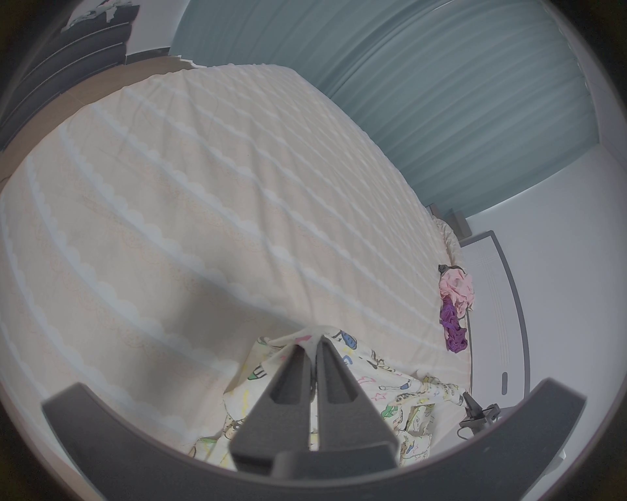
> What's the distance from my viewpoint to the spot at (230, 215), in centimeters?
20.1 cm
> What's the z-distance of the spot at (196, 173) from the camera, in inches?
7.4 in
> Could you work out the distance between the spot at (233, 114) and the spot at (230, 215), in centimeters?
24.7 cm
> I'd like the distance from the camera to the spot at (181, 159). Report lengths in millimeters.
178 mm
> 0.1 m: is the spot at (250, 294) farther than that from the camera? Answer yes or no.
Yes
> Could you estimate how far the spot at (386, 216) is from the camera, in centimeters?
52.1 cm
